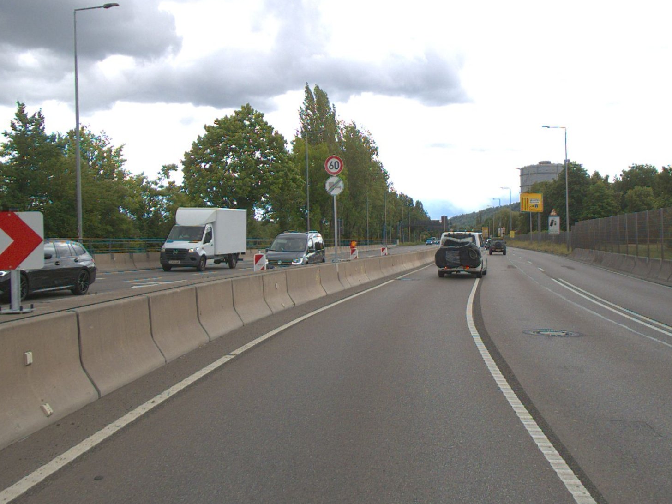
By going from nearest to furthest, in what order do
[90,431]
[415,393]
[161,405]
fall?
[90,431]
[161,405]
[415,393]

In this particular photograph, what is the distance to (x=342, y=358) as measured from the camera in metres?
9.71

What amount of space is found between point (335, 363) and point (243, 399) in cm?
243

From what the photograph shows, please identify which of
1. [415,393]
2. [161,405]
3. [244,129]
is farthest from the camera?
[244,129]

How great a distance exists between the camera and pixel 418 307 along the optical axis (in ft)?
57.1

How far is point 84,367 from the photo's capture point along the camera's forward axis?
23.4ft

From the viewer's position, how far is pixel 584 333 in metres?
12.9

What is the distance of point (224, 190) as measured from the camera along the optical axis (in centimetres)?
6055

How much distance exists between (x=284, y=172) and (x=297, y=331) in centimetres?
5026

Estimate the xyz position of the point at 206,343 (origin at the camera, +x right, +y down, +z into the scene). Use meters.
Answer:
(-1.86, 1.25, 10.81)

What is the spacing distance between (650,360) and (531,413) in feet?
13.5

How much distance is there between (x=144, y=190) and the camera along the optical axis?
1974 inches

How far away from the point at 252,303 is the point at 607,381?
7.33 meters

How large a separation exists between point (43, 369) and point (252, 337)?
5459 mm

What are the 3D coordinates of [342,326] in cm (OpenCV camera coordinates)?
(13, 127, 1348)

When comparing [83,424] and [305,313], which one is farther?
[305,313]

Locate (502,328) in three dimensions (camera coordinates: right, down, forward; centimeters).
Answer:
(303, 133, 1343)

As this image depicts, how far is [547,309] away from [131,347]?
11.3 metres

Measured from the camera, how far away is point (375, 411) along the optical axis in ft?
22.5

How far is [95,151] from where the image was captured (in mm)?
44177

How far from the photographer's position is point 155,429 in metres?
6.11

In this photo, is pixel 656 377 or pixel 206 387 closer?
pixel 206 387

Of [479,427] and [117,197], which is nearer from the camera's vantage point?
[479,427]
